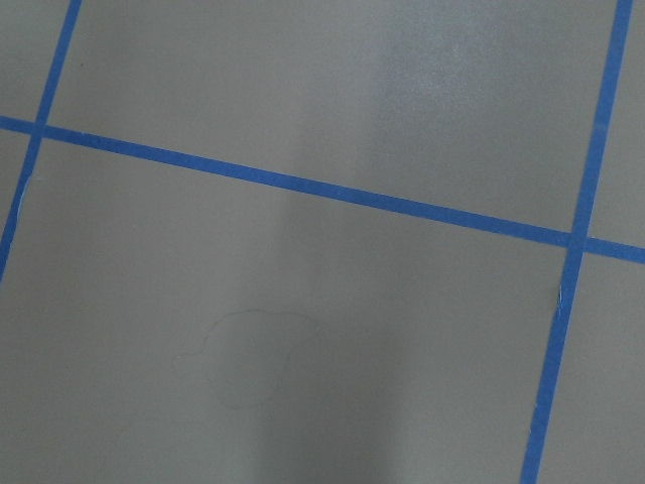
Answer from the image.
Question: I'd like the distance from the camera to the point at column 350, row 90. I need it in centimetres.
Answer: The depth is 33.3 centimetres.

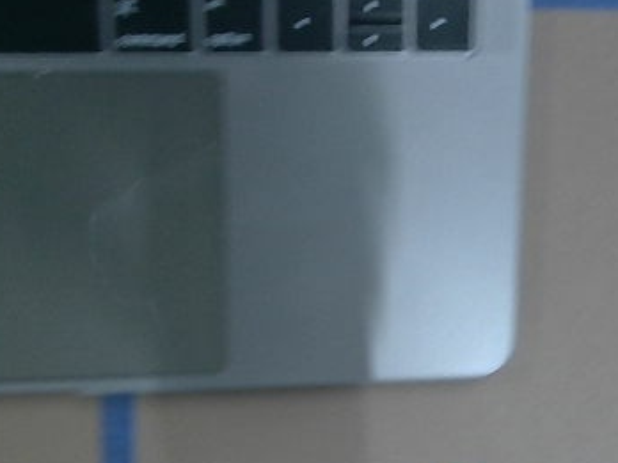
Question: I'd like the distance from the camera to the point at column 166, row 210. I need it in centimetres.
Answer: The depth is 24.1 centimetres.

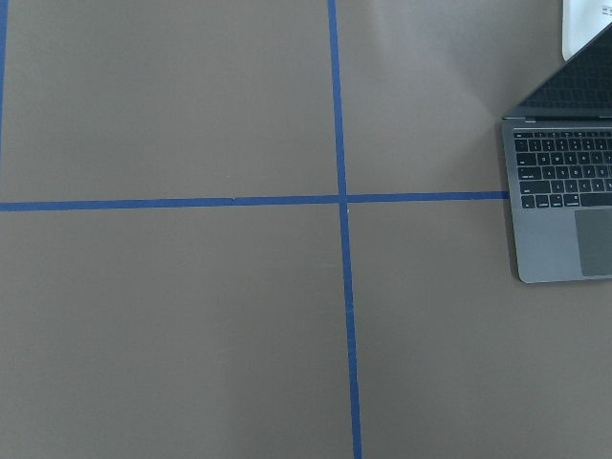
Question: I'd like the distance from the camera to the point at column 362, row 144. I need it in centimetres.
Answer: The depth is 55.9 centimetres.

